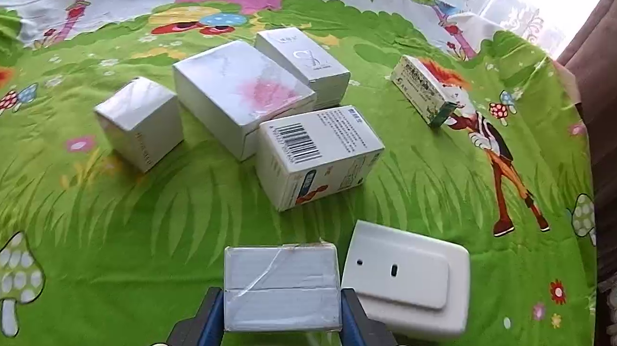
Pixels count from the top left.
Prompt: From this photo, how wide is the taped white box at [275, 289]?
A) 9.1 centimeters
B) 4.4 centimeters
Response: B) 4.4 centimeters

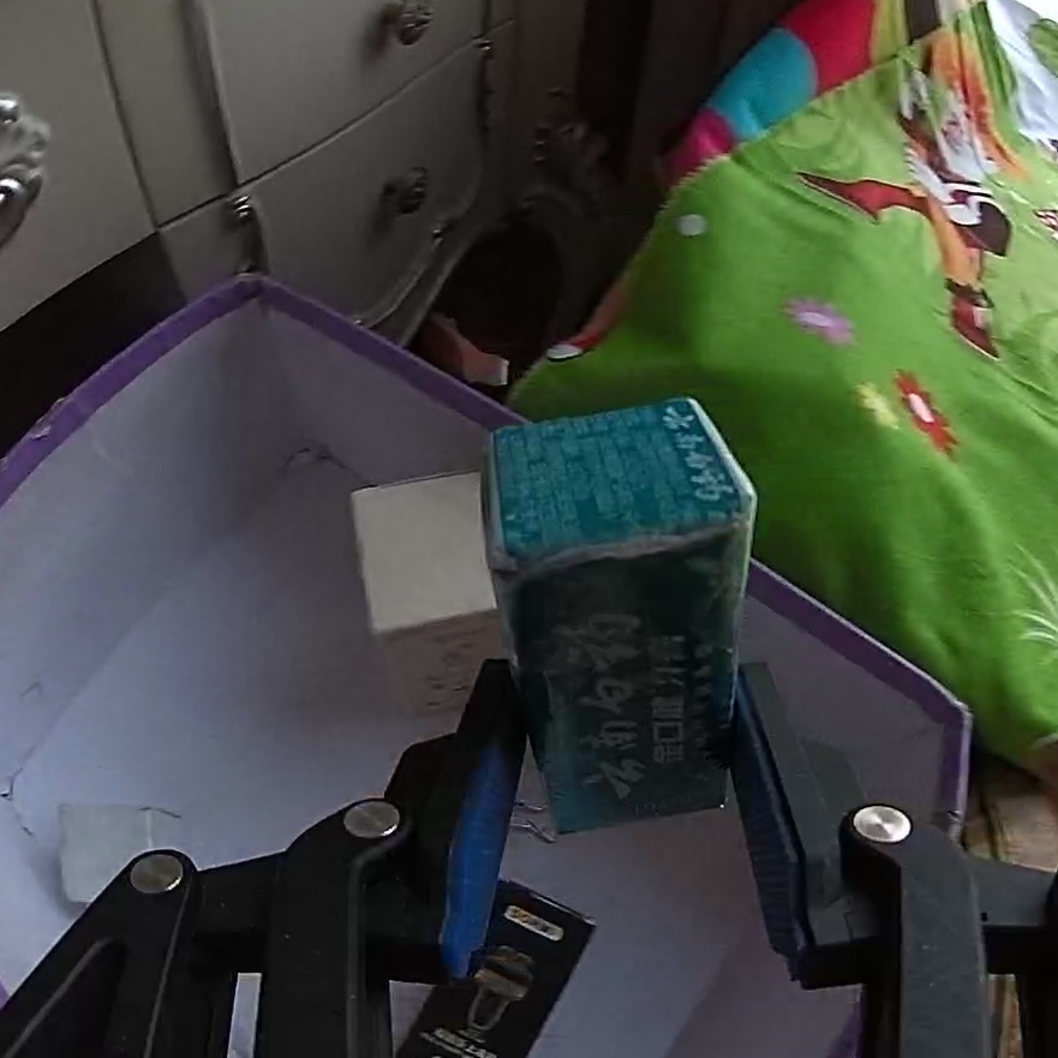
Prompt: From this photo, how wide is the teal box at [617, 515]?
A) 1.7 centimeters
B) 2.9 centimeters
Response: B) 2.9 centimeters

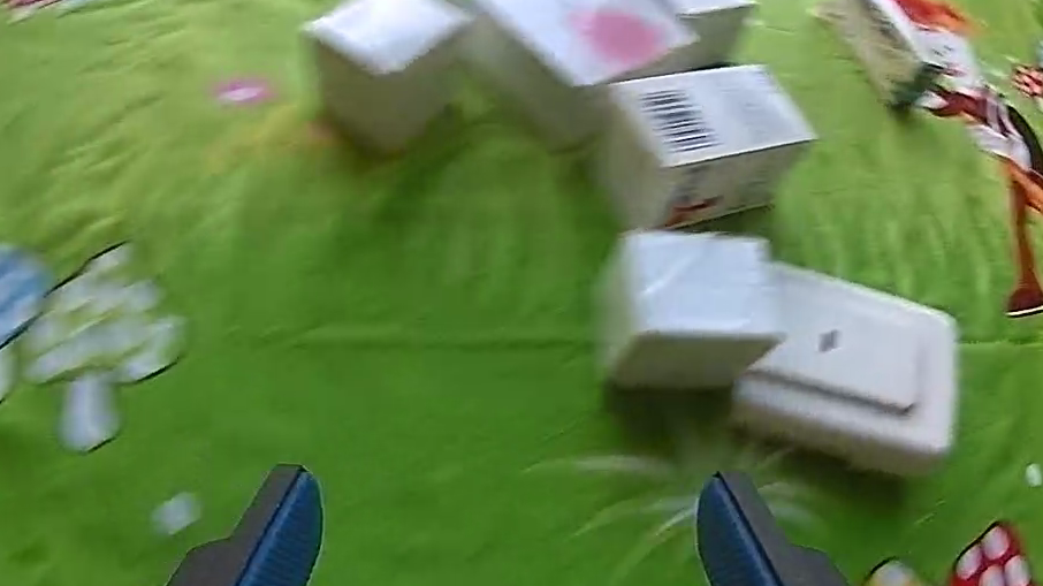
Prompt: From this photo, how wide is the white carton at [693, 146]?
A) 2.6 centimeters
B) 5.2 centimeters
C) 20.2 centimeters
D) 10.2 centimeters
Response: B) 5.2 centimeters

